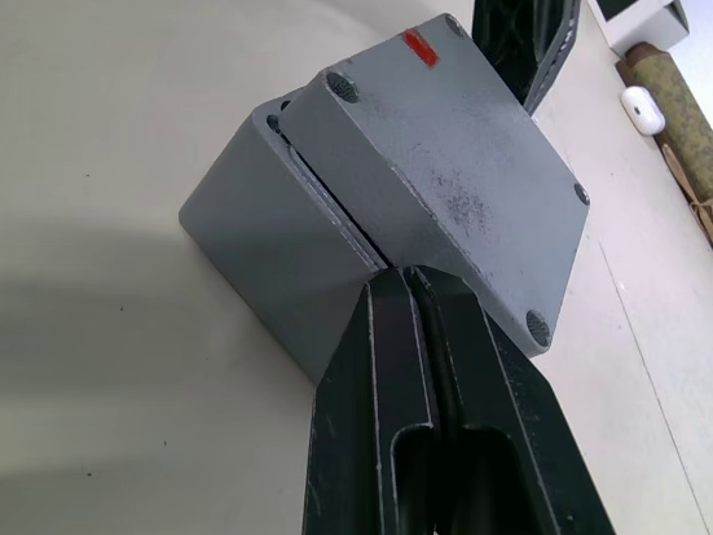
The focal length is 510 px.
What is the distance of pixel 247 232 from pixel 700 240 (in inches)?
19.60

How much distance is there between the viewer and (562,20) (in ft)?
0.48

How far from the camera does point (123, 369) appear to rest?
0.09 metres

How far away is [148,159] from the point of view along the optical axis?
0.11 metres

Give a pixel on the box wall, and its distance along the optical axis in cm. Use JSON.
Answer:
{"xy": [264, 223], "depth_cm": 10.9}

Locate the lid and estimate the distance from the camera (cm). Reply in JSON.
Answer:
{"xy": [452, 178], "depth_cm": 10.8}

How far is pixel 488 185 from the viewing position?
11.7cm

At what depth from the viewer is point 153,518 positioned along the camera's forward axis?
8.4 cm

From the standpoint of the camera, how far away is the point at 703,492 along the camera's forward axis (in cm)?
23.5

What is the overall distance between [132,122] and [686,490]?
0.26m

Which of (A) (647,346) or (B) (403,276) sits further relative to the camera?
(A) (647,346)

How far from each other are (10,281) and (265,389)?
5.1 centimetres

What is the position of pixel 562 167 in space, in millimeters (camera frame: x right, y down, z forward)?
(61, -30, 152)

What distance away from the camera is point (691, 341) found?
0.32 metres

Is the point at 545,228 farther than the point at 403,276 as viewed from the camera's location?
Yes

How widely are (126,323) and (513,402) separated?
0.07 metres

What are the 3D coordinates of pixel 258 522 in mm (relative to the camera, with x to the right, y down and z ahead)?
(-18, 48, 95)

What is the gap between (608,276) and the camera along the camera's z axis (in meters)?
0.27

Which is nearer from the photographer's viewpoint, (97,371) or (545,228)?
(97,371)
